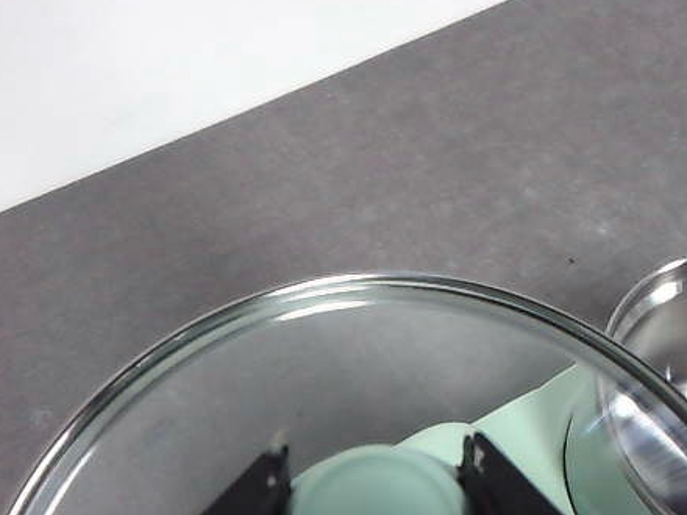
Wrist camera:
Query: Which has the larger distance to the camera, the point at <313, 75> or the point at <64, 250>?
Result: the point at <313, 75>
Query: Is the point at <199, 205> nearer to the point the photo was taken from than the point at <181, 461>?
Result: nope
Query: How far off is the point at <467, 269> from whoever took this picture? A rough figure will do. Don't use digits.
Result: fifty-one centimetres
